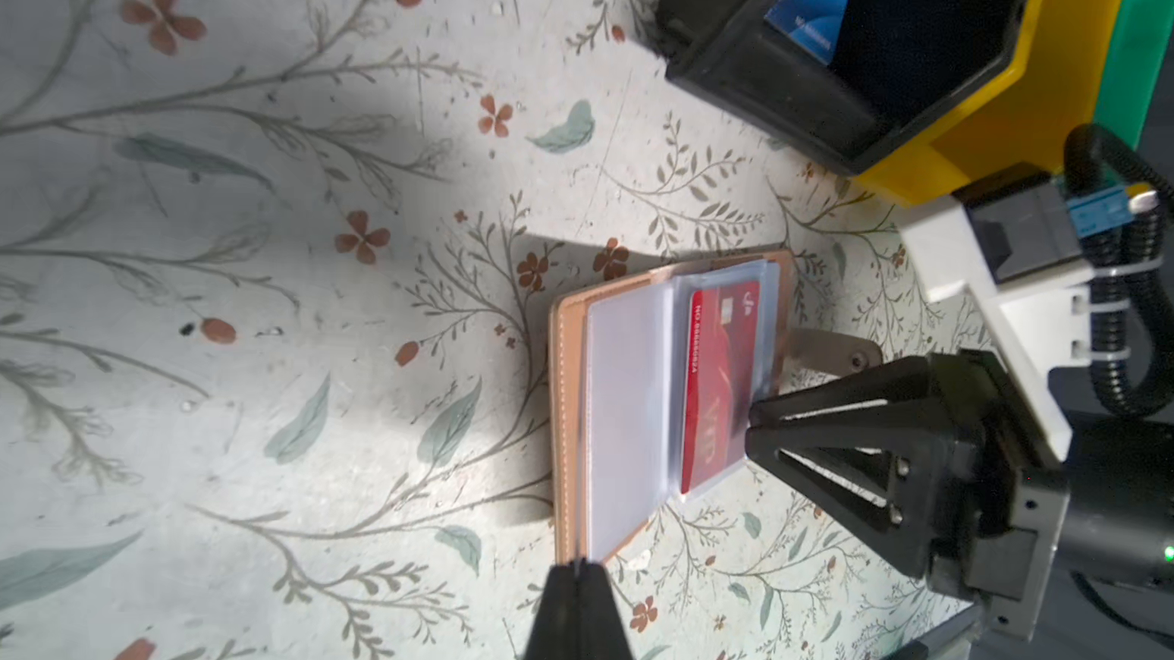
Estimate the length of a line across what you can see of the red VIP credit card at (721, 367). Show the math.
Physical span ≈ 8.6 cm
Edges: (715, 475), (726, 287)
Span in the image = sqrt((726 - 715)^2 + (475 - 287)^2) = 188 px
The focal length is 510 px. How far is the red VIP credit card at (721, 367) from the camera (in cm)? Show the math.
Distance from the camera = focal length * physical span / span in the image = 510 * 8.6 / 188 = 23.3 cm
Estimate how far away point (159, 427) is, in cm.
12.7
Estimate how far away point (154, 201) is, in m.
0.118
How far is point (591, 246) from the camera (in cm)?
19.2
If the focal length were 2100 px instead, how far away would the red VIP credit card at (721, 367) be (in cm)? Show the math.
Distance from the camera = focal length * physical span / span in the image = 2100 * 8.6 / 188 = 96.1 cm
